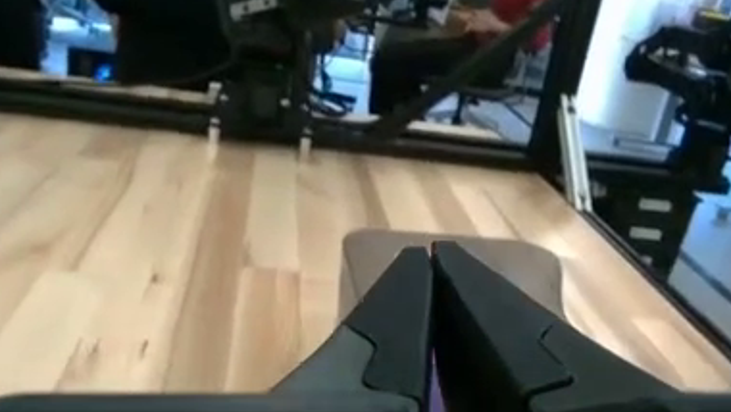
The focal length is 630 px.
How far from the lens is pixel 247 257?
49.2 centimetres

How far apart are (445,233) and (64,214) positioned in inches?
13.08

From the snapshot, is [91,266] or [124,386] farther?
[91,266]

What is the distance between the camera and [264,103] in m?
0.73

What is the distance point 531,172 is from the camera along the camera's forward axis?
815mm

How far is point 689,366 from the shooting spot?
449 millimetres

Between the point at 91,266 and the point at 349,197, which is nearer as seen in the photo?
the point at 91,266

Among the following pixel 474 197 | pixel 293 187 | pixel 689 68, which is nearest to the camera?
pixel 293 187

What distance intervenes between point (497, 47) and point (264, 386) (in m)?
0.52

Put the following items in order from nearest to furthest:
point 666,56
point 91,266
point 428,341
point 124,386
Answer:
point 428,341
point 124,386
point 91,266
point 666,56

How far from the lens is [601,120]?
3.87 m

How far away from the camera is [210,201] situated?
57.4 centimetres

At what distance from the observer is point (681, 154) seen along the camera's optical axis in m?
0.86

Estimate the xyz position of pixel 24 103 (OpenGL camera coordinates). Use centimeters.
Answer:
(-38.7, 11.7, -69.9)

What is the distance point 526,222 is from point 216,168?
328 mm

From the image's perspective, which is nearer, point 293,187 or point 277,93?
point 293,187

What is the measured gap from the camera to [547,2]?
724 millimetres

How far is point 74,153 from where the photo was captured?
0.62 metres

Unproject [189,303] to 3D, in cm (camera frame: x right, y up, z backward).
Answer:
(-11.7, -6.4, -42.2)

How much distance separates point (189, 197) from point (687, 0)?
176.98 inches

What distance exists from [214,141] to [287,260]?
28.0cm

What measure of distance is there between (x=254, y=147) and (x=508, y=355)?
0.68 metres

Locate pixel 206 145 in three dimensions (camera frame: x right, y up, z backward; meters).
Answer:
(-0.180, 0.070, -0.707)
